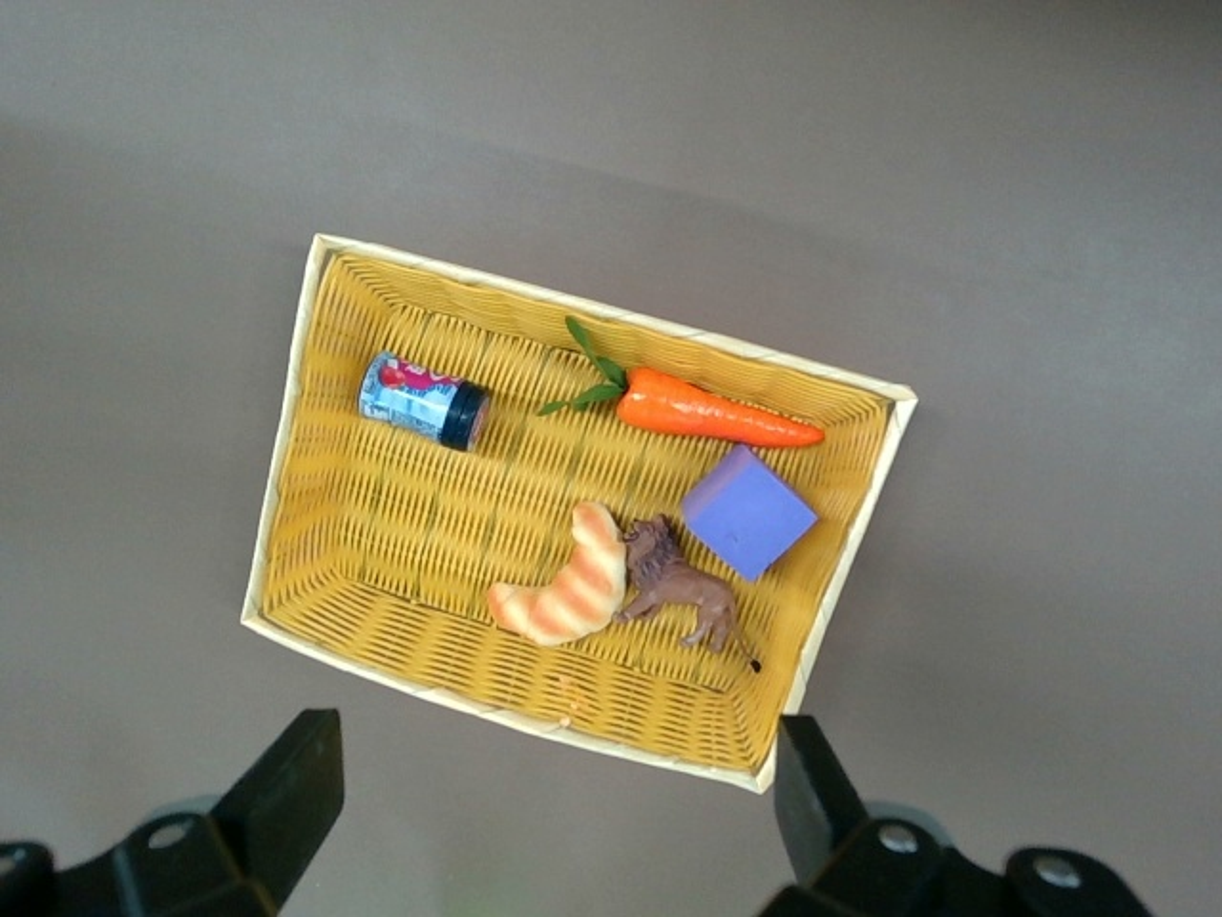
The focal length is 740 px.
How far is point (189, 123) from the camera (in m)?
0.518
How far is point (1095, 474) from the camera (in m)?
0.512
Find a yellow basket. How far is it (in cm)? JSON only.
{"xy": [388, 530], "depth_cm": 55.6}
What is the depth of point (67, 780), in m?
0.620
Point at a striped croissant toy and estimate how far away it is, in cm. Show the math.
Position in the image: (558, 612)
Opposite edges: (520, 633), (619, 538)
Size in the image = √((619 − 520)² + (633 − 538)²) = 137 px
True size ≈ 10.0 cm
Depth = focal length × true size / size in the image = 740 × 10.0 / 137 = 54.0 cm
